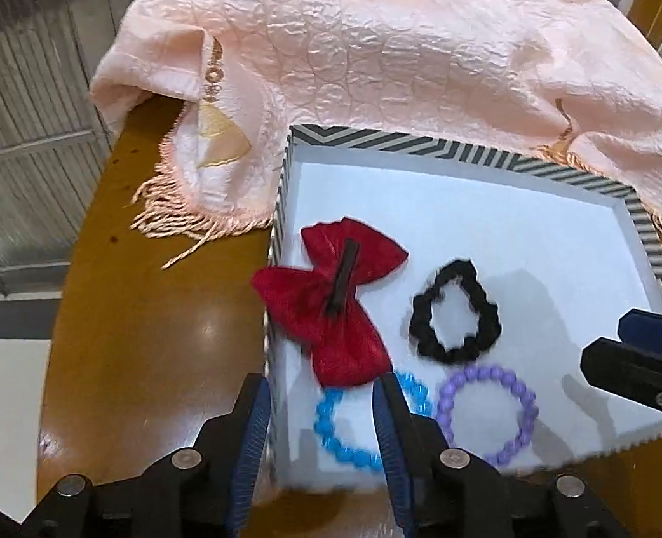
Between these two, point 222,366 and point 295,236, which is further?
point 295,236

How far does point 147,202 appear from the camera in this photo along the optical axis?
0.26 m

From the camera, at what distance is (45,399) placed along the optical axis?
7.19 inches

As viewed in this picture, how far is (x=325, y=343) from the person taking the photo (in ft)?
0.61

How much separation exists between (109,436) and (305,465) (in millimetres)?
112

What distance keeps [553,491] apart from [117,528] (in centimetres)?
9.2

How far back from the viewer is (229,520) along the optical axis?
6.3 centimetres

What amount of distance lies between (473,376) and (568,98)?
302mm

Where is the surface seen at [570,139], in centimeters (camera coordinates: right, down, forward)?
(25.5, -14.1, 34.4)

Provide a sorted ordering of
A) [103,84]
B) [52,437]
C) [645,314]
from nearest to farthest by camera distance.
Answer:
1. [645,314]
2. [52,437]
3. [103,84]

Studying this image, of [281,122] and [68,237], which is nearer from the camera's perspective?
[281,122]

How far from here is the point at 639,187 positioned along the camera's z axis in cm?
34.2

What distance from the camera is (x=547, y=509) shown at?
6.1cm

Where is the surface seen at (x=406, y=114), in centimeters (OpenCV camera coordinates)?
(6.6, -13.6, 32.0)

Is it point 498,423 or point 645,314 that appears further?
point 498,423

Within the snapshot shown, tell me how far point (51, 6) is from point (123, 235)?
505mm

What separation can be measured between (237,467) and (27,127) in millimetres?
834

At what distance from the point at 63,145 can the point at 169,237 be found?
61.9 centimetres

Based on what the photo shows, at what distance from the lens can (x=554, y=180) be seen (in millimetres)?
295

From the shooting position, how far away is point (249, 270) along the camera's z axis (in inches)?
9.67

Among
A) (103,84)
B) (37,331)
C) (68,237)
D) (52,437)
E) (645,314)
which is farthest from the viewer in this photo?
(37,331)

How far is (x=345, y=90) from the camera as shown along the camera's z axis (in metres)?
0.29

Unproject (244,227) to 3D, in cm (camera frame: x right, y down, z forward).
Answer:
(-5.8, -2.8, 25.7)
